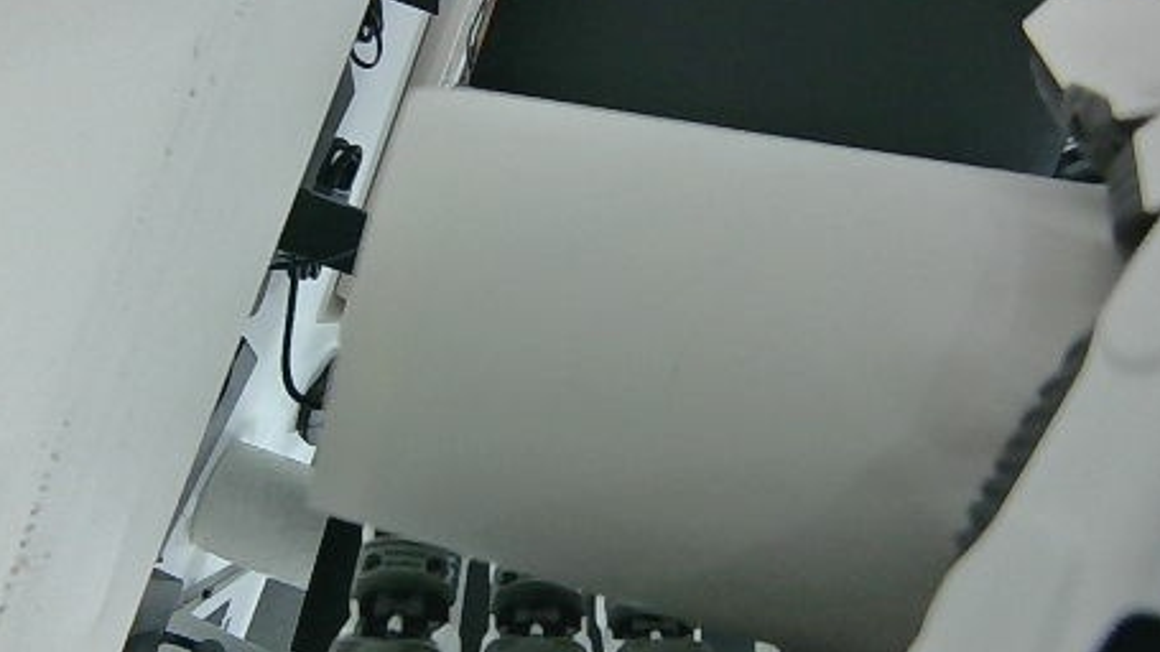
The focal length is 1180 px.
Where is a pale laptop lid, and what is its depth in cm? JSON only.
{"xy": [707, 375], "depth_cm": 11.1}
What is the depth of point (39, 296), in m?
0.296
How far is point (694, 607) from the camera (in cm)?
12.3
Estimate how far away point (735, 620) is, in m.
0.123
